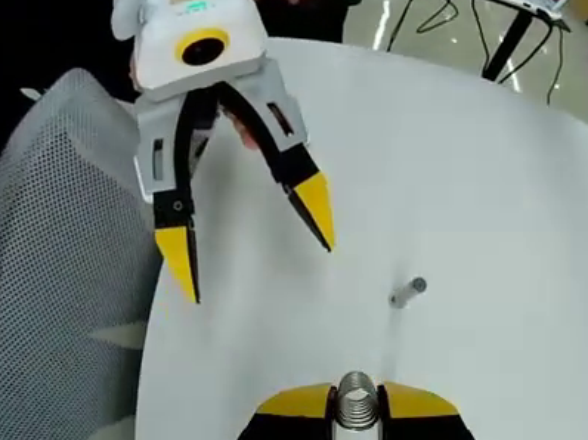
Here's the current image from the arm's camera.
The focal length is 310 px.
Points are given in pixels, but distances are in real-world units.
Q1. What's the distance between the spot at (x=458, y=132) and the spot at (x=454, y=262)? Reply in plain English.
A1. As the crow flies, the spot at (x=458, y=132) to the spot at (x=454, y=262) is 174 millimetres.

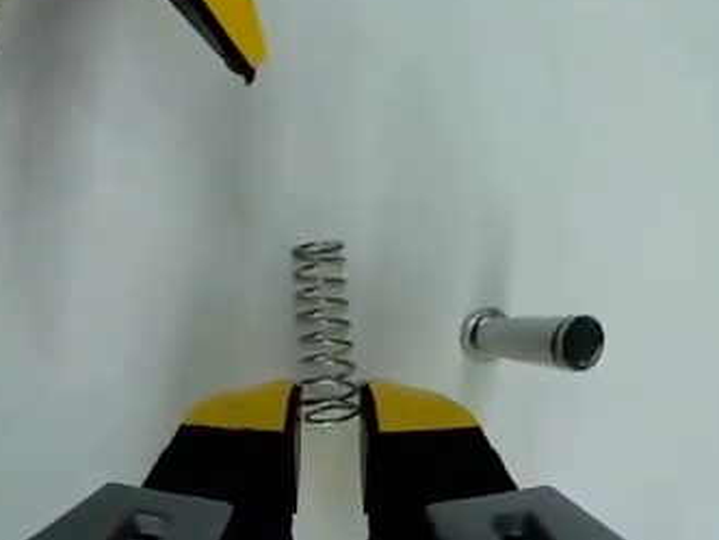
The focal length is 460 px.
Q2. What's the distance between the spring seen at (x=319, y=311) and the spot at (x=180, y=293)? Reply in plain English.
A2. As the crow flies, the spring seen at (x=319, y=311) to the spot at (x=180, y=293) is 43 millimetres.

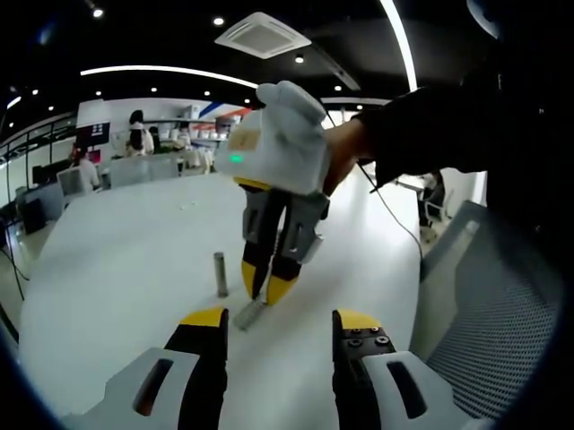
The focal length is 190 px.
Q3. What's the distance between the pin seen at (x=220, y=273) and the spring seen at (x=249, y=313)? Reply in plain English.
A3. As the crow flies, the pin seen at (x=220, y=273) to the spring seen at (x=249, y=313) is 55 millimetres.

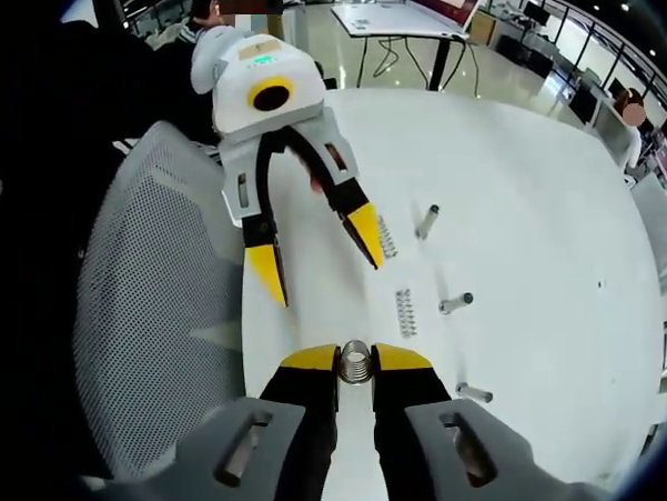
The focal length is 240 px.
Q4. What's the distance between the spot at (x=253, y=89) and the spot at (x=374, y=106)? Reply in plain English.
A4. As the crow flies, the spot at (x=253, y=89) to the spot at (x=374, y=106) is 361 millimetres.

